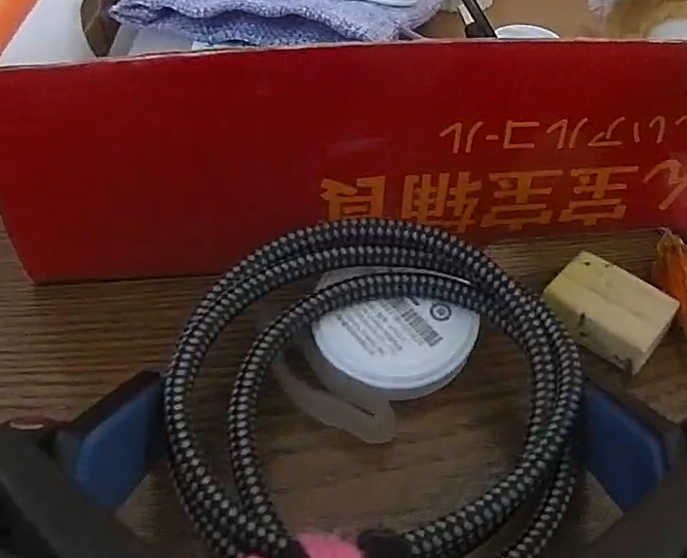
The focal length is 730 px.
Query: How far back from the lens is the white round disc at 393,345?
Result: Looks like 16.5 centimetres.
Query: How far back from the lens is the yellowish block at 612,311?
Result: Looks like 17.2 centimetres.
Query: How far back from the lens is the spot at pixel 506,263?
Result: Looks like 20.0 centimetres.
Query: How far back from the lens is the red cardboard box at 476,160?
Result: Looks like 17.4 centimetres.
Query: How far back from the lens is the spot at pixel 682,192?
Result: Looks like 18.8 centimetres.
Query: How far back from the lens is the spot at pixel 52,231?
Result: Looks like 18.4 centimetres.
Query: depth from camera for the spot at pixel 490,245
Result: I'd say 20.4 centimetres.
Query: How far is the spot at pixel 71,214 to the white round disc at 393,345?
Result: Roughly 8.9 centimetres.
